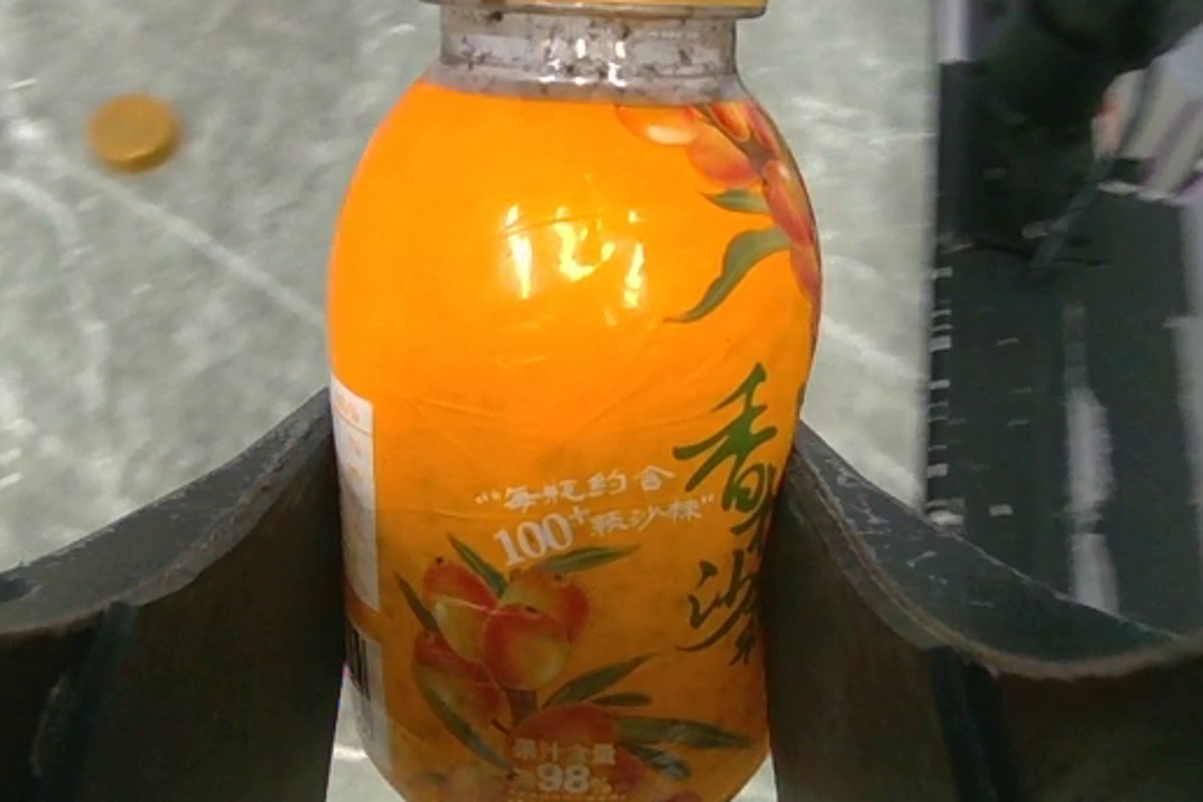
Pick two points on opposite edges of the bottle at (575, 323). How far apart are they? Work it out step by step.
Real size ~ 5.4 cm
Endpoints: (328, 299), (813, 347)
Size in pixels = sqrt((813 - 328)**2 + (347 - 299)**2) = 487 px
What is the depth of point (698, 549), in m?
0.107
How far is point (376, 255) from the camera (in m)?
0.105
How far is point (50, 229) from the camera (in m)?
0.451
